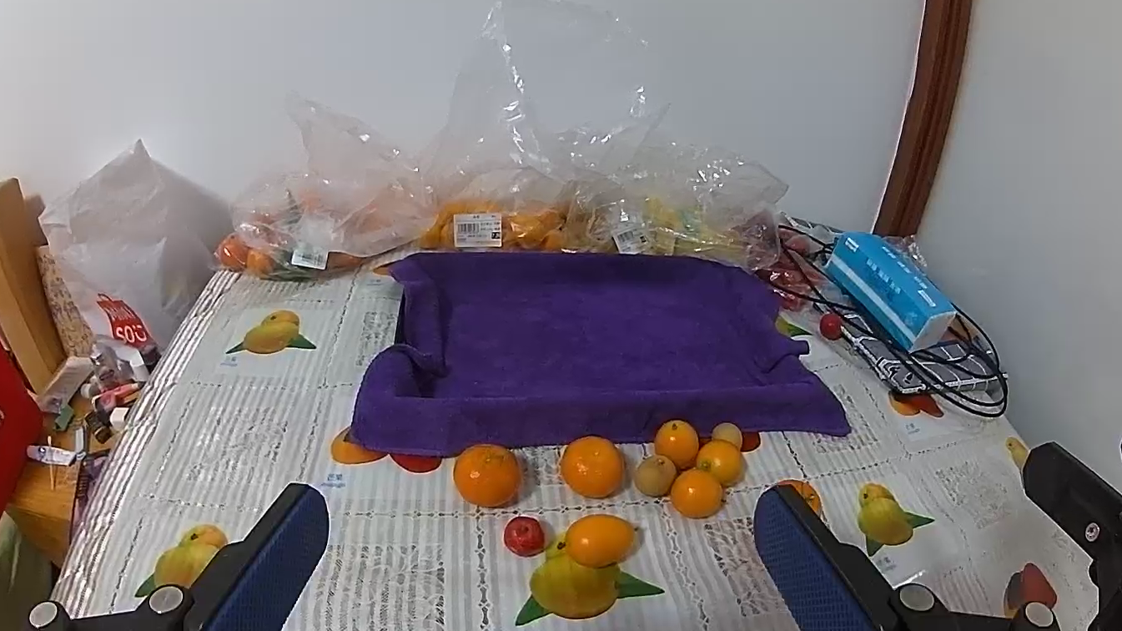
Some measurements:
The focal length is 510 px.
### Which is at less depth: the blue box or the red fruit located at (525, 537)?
red fruit

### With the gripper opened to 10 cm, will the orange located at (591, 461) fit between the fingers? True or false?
True.

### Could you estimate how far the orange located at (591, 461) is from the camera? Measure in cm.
31.6

